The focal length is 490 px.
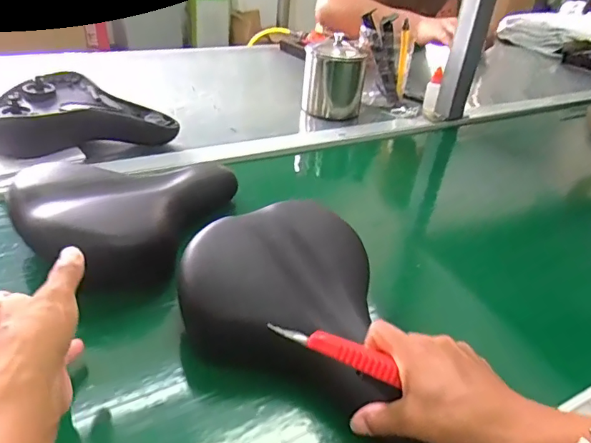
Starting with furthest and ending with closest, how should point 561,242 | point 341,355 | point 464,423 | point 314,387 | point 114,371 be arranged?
point 561,242 → point 114,371 → point 314,387 → point 341,355 → point 464,423

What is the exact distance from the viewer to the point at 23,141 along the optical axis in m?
0.67

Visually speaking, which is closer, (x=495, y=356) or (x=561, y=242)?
(x=495, y=356)

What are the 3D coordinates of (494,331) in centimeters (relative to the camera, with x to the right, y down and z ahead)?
(40.4, 22.4, 99.0)

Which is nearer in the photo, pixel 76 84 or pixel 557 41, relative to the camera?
pixel 76 84

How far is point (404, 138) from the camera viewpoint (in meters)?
1.03

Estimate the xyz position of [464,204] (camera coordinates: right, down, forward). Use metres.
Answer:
(0.544, -0.054, 1.571)

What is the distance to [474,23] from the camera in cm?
84.3

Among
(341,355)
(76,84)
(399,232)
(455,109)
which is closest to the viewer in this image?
(341,355)

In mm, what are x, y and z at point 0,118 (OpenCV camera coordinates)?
(-391, -136, 647)

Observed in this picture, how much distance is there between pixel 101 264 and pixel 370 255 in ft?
2.23

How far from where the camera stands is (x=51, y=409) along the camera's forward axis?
0.27 metres

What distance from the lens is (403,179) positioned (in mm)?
1041

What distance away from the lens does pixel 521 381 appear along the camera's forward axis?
3.225 feet

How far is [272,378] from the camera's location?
406 mm

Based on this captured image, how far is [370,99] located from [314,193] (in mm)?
222

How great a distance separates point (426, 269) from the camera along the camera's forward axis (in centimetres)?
105.4

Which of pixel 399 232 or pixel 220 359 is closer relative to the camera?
pixel 220 359

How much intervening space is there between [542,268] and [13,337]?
1.46 m

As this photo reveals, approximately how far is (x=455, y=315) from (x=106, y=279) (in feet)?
2.44

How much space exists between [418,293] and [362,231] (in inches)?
7.20

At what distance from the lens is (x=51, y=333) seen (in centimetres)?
28.8

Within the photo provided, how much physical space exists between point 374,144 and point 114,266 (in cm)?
67.3
